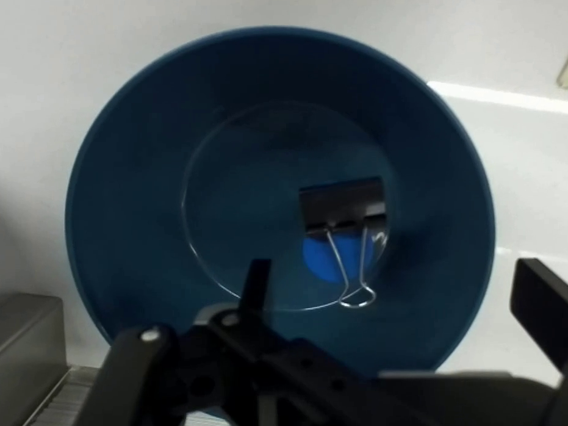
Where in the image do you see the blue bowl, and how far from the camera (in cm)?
(125,202), 21.1 cm

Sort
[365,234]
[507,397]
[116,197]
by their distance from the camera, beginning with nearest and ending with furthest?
[507,397]
[365,234]
[116,197]

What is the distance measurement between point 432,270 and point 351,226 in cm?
6.2

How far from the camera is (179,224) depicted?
24.6cm

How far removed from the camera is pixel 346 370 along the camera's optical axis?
0.089 m

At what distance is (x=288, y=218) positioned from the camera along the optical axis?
0.806ft

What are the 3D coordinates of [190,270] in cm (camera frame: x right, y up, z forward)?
(-5.1, -3.2, 24.9)

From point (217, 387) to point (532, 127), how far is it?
0.659ft

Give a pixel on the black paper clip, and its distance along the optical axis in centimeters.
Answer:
(342, 206), 17.5 centimeters

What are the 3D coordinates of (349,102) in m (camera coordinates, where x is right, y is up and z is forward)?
(0.031, 0.051, 0.208)

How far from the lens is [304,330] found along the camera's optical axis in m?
0.251

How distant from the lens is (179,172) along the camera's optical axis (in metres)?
0.235

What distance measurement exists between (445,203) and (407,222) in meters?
0.038

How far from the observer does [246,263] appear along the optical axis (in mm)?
255

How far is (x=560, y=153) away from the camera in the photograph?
22.7cm

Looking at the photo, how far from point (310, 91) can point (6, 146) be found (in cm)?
16.5

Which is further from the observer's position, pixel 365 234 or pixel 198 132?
pixel 198 132

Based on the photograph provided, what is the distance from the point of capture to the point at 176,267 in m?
0.241

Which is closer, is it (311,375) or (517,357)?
(311,375)
